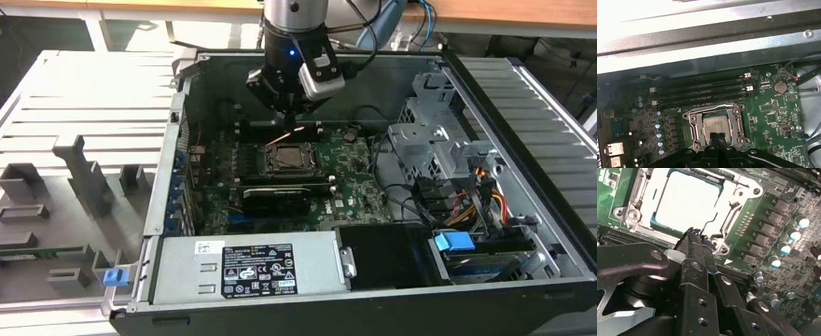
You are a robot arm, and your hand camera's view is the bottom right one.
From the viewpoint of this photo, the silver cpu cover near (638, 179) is 193 mm away.
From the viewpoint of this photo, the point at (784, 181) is 210 mm away.
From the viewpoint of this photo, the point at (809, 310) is 263 mm away.
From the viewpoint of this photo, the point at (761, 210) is 220 mm away.
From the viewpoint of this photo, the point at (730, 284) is 125 mm away.
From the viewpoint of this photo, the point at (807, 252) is 243 mm away.
